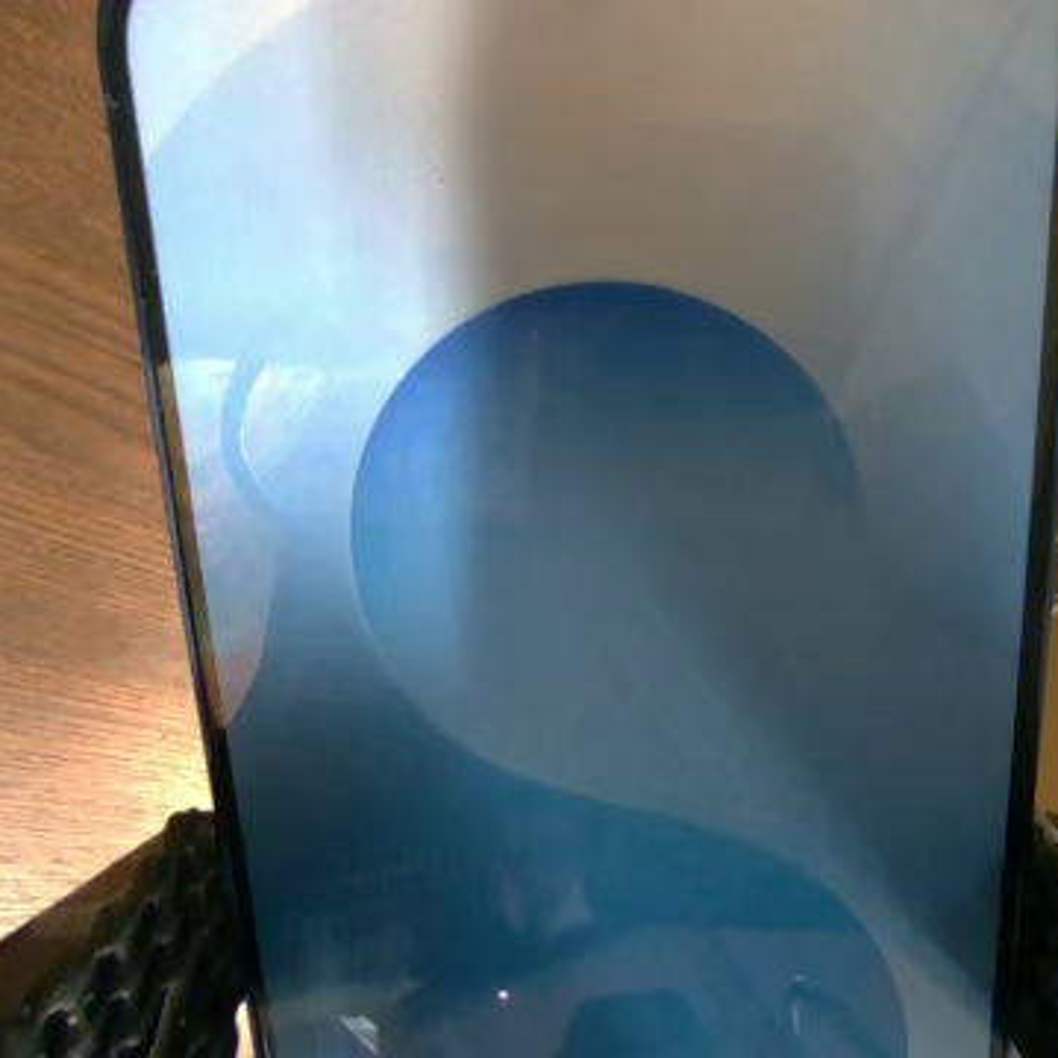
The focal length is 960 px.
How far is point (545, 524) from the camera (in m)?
0.083
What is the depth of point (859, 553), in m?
0.082
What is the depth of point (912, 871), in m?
0.088
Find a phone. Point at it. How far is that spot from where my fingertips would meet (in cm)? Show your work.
Where the fingertips would meet: pixel (624, 868), depth ≈ 9.5 cm
Phone: pixel (603, 265), depth ≈ 7.8 cm
Ahead = object depth − fingertip depth = 7.8 − 9.5 = -1.7 cm
Right of the fingertips ≈ -0.2 cm
Down from the fingertips ≈ -5.5 cm
Straight-line distance = √(ahead² + right² + down²) = √((-1.7)² + (-0.2)² + (-5.5)²) = 5.8 cm
